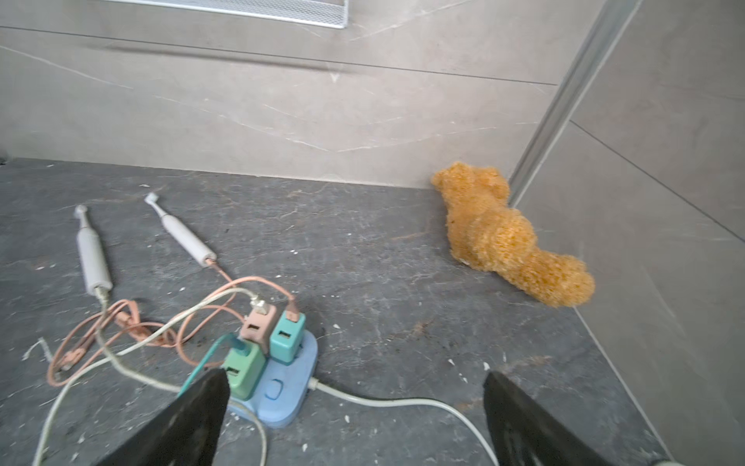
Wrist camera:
[INFO] L/R offset from the jaws to the blue power strip at 281,387 (cm; positive means left): 8
[INFO] left/right shift for the green adapter at 242,365 (cm; use signs: + is left): 11
[INFO] tool tip to the green adapter at 242,365 along axis (cm): 11
[INFO] gripper advance needed to reach the blue power strip at 281,387 (cm): 12
